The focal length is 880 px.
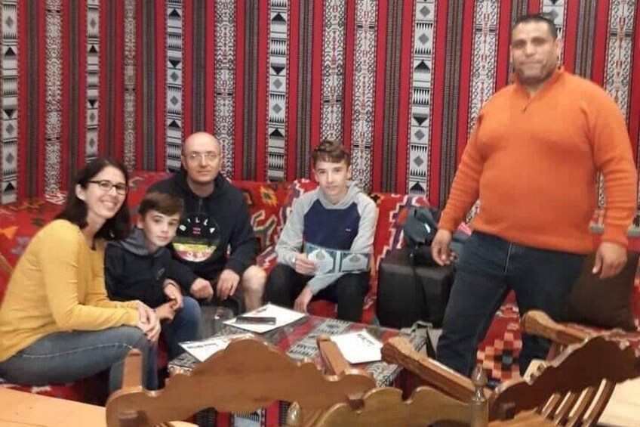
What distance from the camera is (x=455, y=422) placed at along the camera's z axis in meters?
1.48

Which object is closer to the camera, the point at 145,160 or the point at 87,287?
the point at 87,287

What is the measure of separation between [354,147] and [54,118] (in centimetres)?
145

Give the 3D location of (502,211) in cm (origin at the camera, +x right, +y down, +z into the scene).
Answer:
(57, -1, 272)

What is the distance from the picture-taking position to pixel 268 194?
4.35 m

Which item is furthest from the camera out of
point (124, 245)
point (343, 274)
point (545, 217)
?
point (343, 274)

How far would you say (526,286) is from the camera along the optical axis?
8.90 ft

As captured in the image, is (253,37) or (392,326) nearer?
(392,326)

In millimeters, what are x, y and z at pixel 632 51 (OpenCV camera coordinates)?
(1398, -725, 3920)

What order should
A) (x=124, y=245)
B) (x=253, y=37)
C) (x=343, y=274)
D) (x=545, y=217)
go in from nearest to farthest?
(x=545, y=217), (x=124, y=245), (x=343, y=274), (x=253, y=37)

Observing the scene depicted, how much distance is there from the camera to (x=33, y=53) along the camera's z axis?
3.88m

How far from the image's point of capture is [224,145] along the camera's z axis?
4.65m

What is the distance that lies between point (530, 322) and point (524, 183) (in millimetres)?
690

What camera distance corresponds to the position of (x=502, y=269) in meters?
2.74

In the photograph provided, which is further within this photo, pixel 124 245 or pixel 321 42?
pixel 321 42

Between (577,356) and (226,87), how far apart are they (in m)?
3.30

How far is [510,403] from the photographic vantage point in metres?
1.50

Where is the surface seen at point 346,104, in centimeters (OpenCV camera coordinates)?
(13, -55, 442)

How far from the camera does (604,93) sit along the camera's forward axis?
2.67m

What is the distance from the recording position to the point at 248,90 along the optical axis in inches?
179

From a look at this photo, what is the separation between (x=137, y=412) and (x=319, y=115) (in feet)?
10.2

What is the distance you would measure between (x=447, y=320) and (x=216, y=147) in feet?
4.73

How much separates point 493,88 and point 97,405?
7.69 feet
